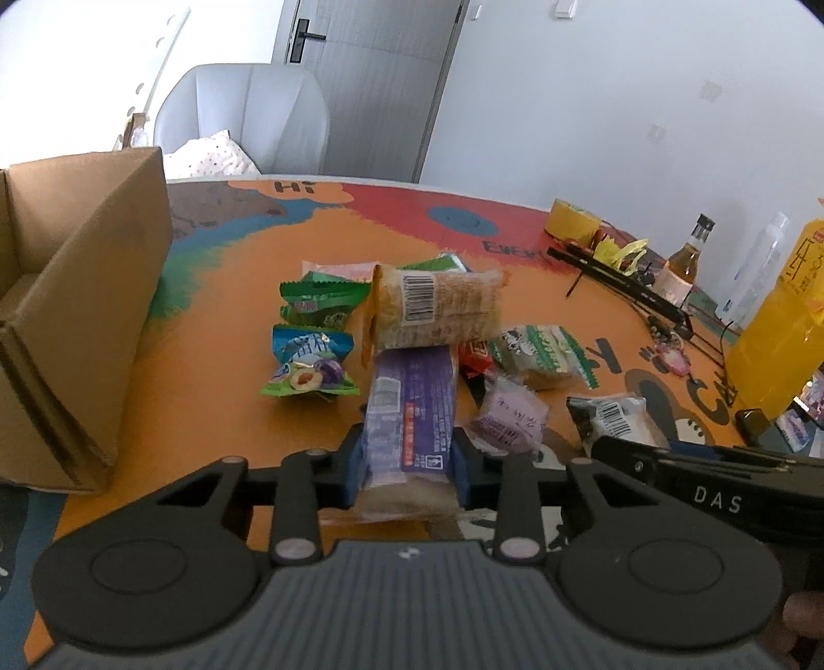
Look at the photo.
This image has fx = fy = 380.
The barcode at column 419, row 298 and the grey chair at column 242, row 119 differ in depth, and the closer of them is the barcode.
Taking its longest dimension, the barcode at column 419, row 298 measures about 2.5 centimeters.
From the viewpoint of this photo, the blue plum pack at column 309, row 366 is 18.7 centimeters away.
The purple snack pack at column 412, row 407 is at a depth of 15.8 centimeters.
